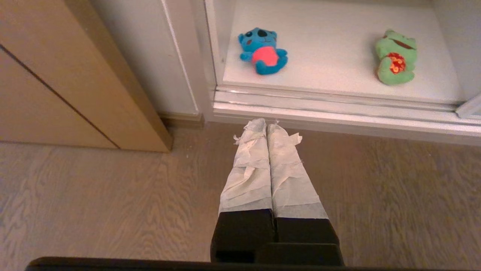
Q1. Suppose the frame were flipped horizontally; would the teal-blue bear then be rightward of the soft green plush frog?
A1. Yes.

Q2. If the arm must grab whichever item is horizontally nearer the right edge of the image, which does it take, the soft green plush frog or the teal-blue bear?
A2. The soft green plush frog.

